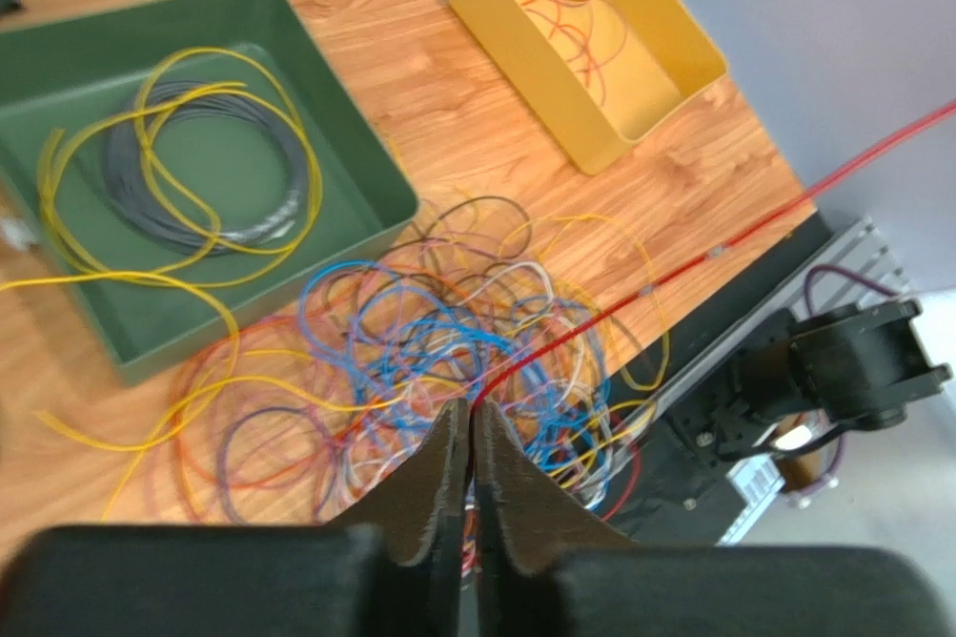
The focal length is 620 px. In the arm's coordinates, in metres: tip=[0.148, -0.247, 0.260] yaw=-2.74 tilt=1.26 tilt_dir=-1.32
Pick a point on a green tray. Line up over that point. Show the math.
Green tray: at (27, 81)
Where the gripper would land: (296, 506)
Error right in the image ~ -0.180 m
Error up in the image ~ 0.224 m
Image right, in the arm's axes = (cos(yaw), sin(yaw)) = (cos(-2.74), sin(-2.74)) = (-0.920, -0.391)
Image up, in the arm's axes = (-sin(yaw), cos(yaw)) = (0.391, -0.920)
Move = error right * image right + error up * image up = -0.180 * (-0.920, -0.391) + 0.224 * (0.391, -0.920) = (0.253, -0.136) m
Target = tip + move = (0.148, -0.247) + (0.253, -0.136) = (0.401, -0.383) m
Length of the move = sqrt(0.253**2 + (-0.136)**2) = 0.287 m
Lined up already (within 0.02 m)? 0.287 >= 0.02, so no
